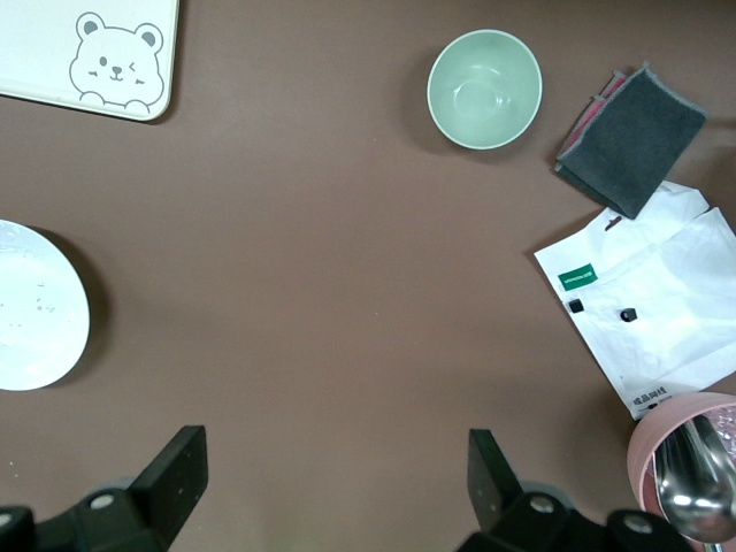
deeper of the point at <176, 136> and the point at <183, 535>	The point at <183, 535>
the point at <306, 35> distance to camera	51.7 centimeters
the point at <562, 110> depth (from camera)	51.8 centimeters
